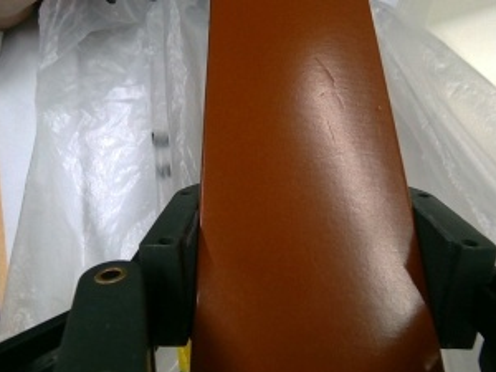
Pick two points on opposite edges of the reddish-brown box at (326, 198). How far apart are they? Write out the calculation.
Actual span ~ 5.1 cm
Endpoints: (200, 198), (409, 198)
Apparent span = 409 - 200 = 209 px
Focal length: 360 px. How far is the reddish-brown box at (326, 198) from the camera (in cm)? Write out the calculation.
Depth = focal length * actual span / apparent span = 360 * 5.1 / 209 = 8.8 cm
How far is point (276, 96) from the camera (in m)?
0.103
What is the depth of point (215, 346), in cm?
7.5
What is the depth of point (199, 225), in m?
0.086
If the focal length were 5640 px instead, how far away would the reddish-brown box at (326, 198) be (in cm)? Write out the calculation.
Depth = focal length * actual span / apparent span = 5640 * 5.1 / 209 = 137.6 cm
